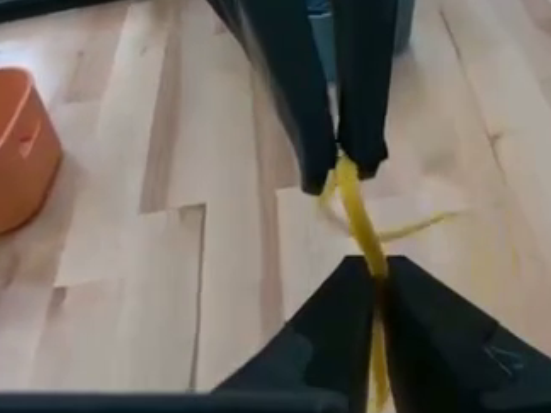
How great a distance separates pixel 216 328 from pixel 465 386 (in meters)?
0.23

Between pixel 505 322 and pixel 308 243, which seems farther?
pixel 308 243

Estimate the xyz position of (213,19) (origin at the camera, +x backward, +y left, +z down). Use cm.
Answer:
(-47.7, 5.3, -16.2)

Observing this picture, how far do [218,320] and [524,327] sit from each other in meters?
0.15

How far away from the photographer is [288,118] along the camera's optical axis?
0.10 metres

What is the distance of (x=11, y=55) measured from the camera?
50.5 cm

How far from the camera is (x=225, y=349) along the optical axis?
27.6cm

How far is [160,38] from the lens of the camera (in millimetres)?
473

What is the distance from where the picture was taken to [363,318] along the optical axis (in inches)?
3.04

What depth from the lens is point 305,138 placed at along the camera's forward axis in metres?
0.09

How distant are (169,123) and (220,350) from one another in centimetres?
18.4

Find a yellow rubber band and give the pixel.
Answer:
(363, 238)

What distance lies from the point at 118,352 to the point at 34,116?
16.3 cm

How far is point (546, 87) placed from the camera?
0.34 meters

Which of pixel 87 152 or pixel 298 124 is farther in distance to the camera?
pixel 87 152

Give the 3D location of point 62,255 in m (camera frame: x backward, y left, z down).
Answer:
(-0.339, 0.125, 0.029)

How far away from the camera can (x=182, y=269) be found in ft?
1.02
